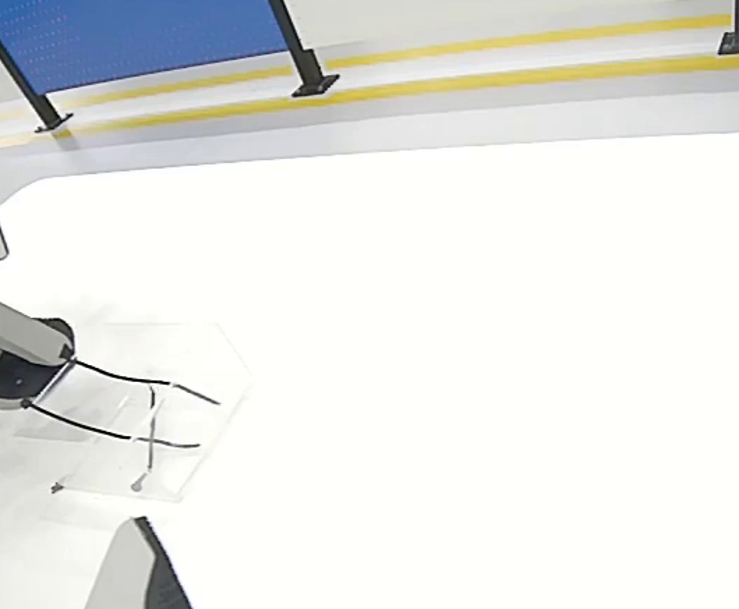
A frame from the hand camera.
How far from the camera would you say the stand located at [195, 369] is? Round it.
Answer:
45 centimetres.
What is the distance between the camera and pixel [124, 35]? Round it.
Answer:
271 centimetres.
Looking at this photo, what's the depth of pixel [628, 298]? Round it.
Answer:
35 centimetres.
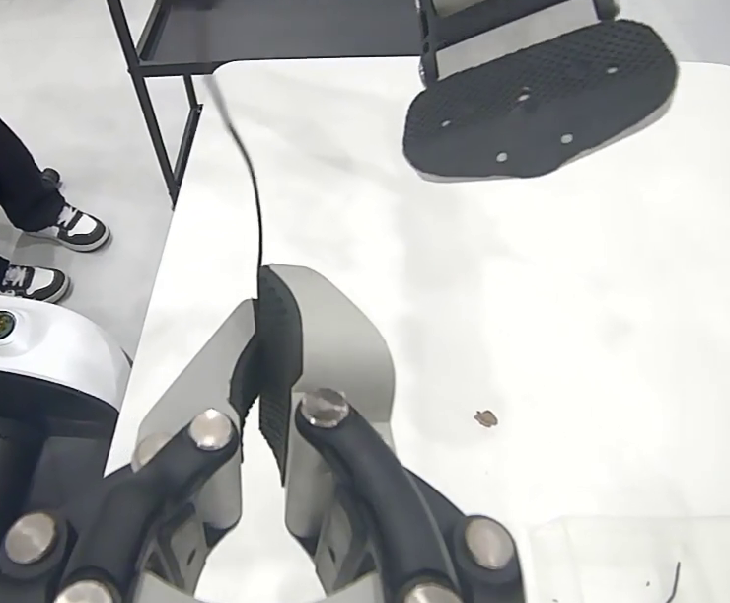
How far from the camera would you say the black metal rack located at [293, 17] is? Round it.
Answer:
86 centimetres.
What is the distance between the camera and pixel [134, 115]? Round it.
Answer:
121 centimetres.
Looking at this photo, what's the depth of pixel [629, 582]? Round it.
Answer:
29 centimetres.
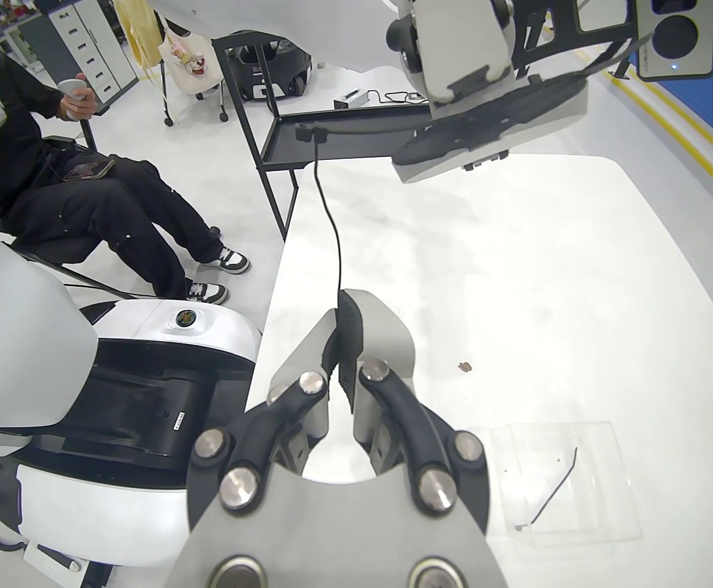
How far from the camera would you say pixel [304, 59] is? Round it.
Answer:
152 centimetres.
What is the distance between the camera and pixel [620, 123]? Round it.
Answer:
148 centimetres.
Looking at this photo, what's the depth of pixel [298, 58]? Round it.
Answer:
149 centimetres.
